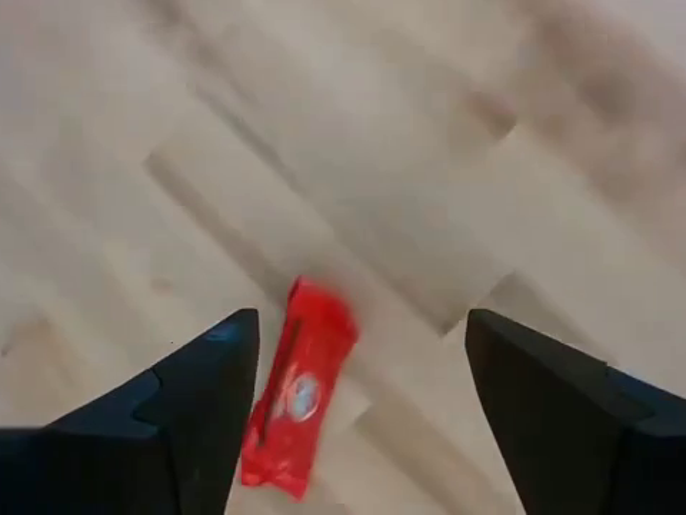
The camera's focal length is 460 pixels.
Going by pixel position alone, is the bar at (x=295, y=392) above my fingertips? No.
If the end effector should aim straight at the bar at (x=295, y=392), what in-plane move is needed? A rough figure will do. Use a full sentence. Getting the TCP in line with the bar at (x=295, y=392) takes 3 centimetres to the left and 7 centimetres down.
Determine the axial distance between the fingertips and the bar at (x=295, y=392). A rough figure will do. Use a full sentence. The forward distance from the fingertips along the gripper's axis to the bar at (x=295, y=392) is 7 centimetres.
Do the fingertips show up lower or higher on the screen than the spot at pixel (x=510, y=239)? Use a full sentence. The fingertips are lower in the image.
